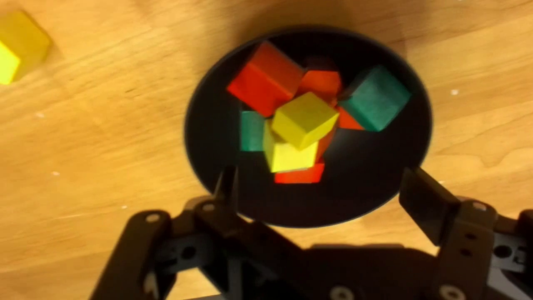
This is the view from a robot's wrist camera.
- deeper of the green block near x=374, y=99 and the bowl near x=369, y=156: bowl
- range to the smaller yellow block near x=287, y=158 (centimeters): 22.7
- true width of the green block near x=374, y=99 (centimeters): 3.8
